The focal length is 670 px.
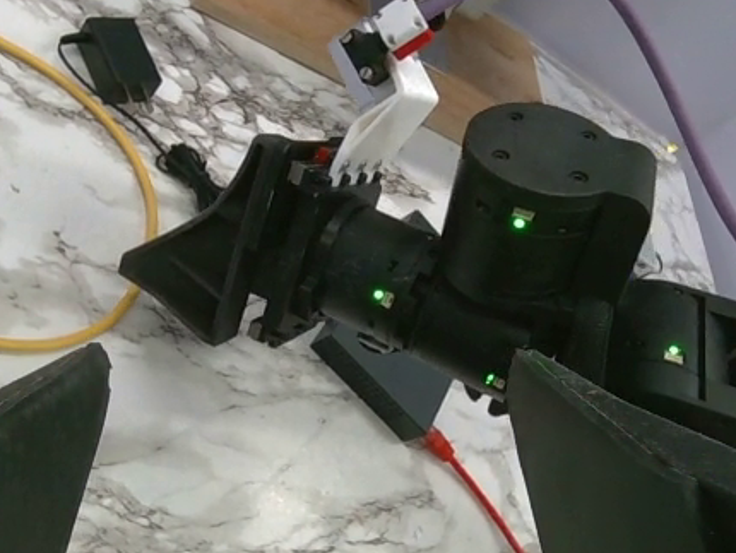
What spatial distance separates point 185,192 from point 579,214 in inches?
11.37

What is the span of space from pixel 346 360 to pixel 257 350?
0.06 m

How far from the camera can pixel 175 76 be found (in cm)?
47.3

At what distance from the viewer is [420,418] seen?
0.46 m

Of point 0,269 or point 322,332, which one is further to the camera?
point 322,332

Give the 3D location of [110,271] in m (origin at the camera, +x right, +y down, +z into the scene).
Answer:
(-0.151, -0.003, 0.385)

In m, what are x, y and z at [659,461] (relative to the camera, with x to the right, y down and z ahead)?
(0.037, 0.024, 0.086)

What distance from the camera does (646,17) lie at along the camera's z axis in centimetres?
87.1

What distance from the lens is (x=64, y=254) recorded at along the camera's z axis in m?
0.37

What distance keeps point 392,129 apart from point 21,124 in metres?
0.23

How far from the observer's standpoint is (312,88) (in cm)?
56.5

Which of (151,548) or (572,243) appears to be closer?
(572,243)

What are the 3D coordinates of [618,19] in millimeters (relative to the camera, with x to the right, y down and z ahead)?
(320, -329, 872)

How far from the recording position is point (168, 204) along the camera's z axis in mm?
428

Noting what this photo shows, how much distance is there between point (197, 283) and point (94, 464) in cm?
11.2

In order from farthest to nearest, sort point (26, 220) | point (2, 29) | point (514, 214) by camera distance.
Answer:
1. point (2, 29)
2. point (26, 220)
3. point (514, 214)

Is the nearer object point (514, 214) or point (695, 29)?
point (514, 214)

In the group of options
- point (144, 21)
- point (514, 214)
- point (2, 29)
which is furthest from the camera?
point (144, 21)

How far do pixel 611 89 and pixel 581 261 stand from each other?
0.83 meters

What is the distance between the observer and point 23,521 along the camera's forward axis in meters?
0.11

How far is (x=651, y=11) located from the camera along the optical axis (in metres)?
0.86

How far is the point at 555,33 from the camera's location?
889mm

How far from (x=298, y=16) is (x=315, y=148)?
0.32 meters
